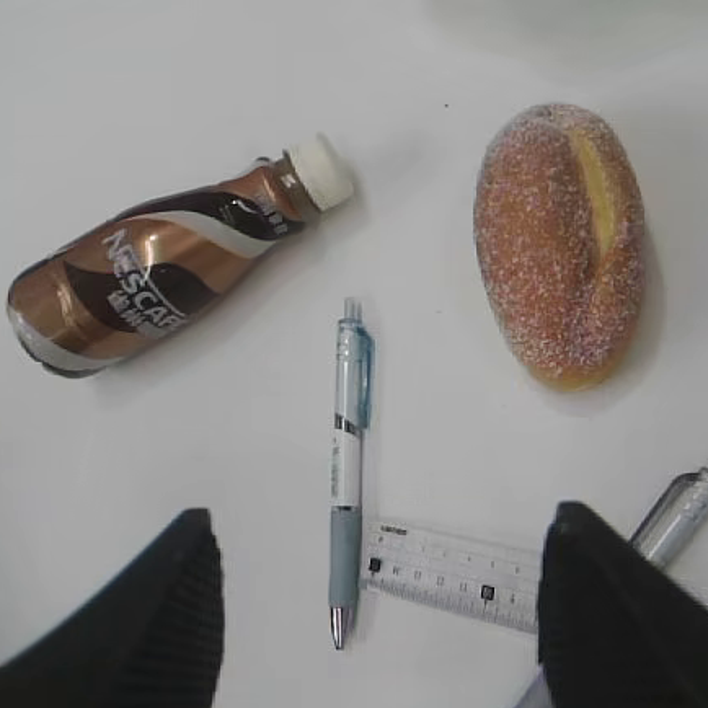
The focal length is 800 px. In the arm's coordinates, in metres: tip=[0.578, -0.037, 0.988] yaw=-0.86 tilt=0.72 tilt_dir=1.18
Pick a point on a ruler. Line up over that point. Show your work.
Ruler: at (469, 578)
Going straight down, the gripper lands at: (561, 526)
Offset right in the image ≈ -0.035 m
Offset up in the image ≈ -0.020 m
Image right, in the arm's axes = (cos(yaw), sin(yaw)) = (cos(-0.86), sin(-0.86)) = (0.652, -0.758)
Image up, in the arm's axes = (-sin(yaw), cos(yaw)) = (0.758, 0.652)
Move = offset right × image right + offset up × image up = -0.035 × (0.652, -0.758) + (-0.020) × (0.758, 0.652) = (-0.038, 0.013) m
Target = tip + move = (0.578, -0.037) + (-0.038, 0.013) = (0.540, -0.024) m
Distance to move = √((-0.038)² + 0.013²) = 0.040 m
Lined up before the move (within 0.02 m)? 0.040 ≥ 0.02, so no
